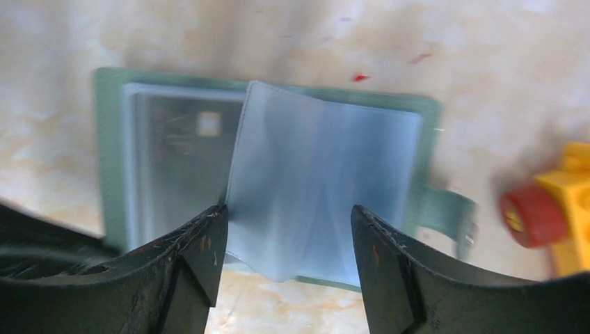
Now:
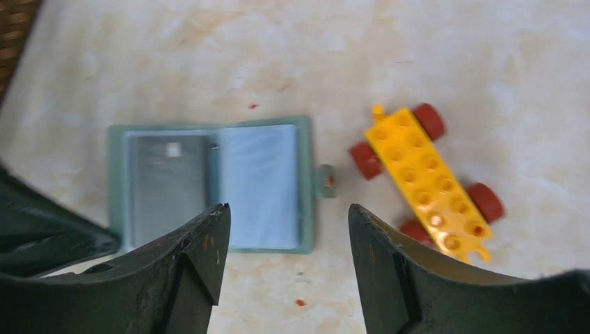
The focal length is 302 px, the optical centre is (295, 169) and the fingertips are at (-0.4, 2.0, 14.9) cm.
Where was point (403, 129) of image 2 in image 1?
out of view
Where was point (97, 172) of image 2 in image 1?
[76, 123]
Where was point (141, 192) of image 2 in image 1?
[154, 186]
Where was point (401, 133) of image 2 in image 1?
out of view
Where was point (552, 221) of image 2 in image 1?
out of view
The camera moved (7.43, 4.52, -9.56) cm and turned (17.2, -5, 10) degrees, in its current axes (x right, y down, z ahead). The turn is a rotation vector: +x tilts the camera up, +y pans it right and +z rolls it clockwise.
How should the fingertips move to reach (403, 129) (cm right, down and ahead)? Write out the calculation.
Match in image 1: out of view, so can't triangulate
Estimated depth ≈ 19.4 cm
Right of the camera = (x - centre x) · depth / focal length = (403 - 295) · 19.4 / 302 = 6.9 cm
Down from the camera = (y - centre y) · depth / focal length = (129 - 169) · 19.4 / 302 = -2.6 cm
From the fingertips = (right, down, depth) - fingertips = (6.9, -2.6, 19.4) - (-0.4, 2.0, 14.9) = (7.3, -4.6, 4.5) cm
Is that point where the fingertips would close? no
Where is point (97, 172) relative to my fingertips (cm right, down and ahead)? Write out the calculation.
Match in image 1: (76, 123)
Lens distortion: small
Without the rotation = (76, 123) rotated by (-17.2, 5, -10) degrees = (114, 249)
Disparity in y = 249 - 172 = 77 px
Pixels from centre = 249 - 169 = 80 px
Depth = (focal length · move down - pixels from centre · move ahead) / disparity = (302 · 4.52 - 80 · (-9.56)) / 77 = (1365.04 - (-764.8)) / 77 = 2129.84 / 77 = 27.7 cm
Right of the camera ≈ -18.4 cm
Down from the camera ≈ 0.3 cm
From the fingertips = (right, down, depth) - fingertips = (-18.4, 0.3, 27.7) - (-0.4, 2.0, 14.9) = (-18.0, -1.7, 12.8) cm
Is that point where the fingertips would close? no
